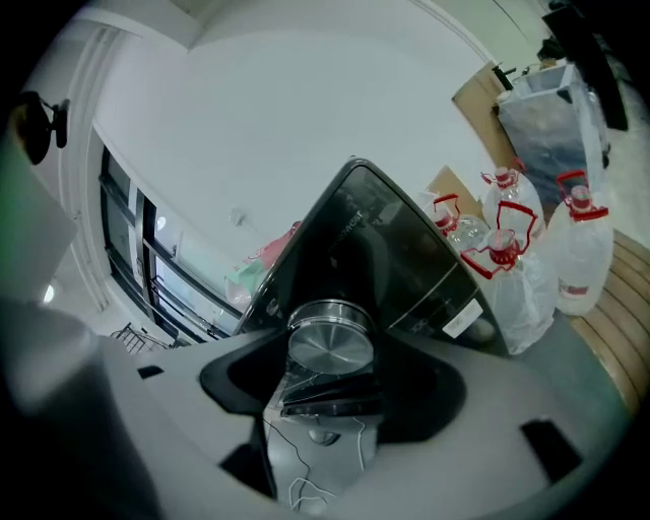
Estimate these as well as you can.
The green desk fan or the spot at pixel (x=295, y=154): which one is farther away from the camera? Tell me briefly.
I can't tell, because I don't see any green desk fan.
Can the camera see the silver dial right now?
Yep.
